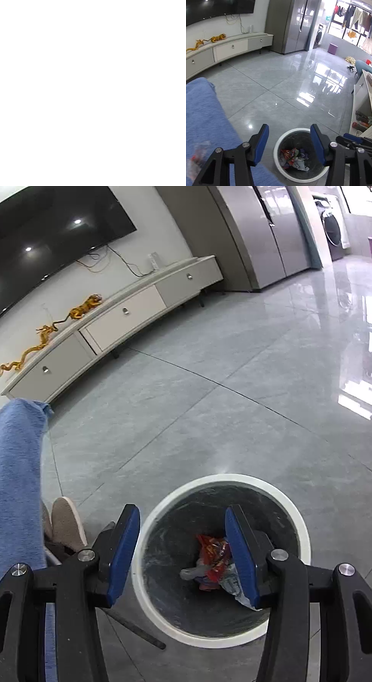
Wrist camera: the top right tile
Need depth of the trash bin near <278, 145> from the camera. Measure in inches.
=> The trash bin near <278, 145> sits about 13.7 in away.
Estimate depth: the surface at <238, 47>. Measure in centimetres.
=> It's roughly 132.8 cm from the lens.
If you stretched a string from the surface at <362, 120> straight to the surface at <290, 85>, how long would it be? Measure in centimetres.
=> Roughly 85.0 cm.
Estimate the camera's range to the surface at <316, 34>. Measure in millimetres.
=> Looks like 2278 mm.
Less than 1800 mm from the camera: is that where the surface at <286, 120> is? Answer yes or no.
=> Yes.
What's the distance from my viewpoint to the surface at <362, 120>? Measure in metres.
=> The camera is 0.597 m from the surface at <362, 120>.
